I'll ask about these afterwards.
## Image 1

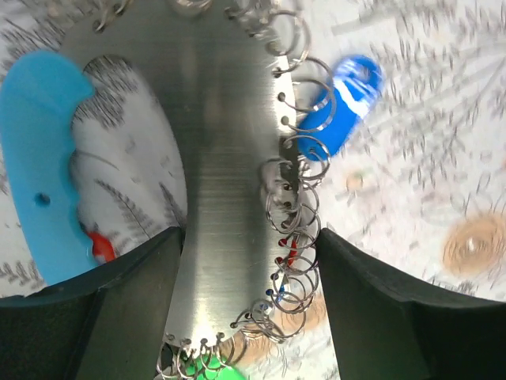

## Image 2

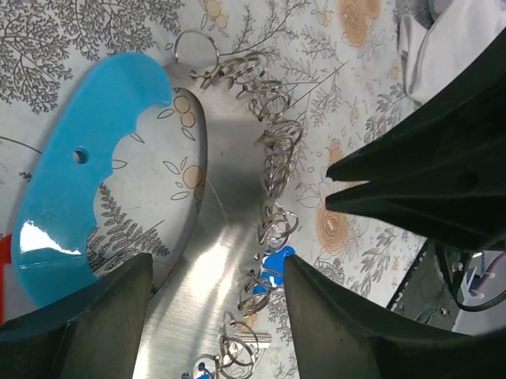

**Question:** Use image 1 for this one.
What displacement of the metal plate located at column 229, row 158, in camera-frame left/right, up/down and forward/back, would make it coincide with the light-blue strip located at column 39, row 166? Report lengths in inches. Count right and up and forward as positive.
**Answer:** [-3.1, -0.2, -0.4]

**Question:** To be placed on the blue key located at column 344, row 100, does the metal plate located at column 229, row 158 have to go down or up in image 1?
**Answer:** up

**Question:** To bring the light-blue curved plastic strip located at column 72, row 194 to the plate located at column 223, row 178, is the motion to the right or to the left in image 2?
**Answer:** right

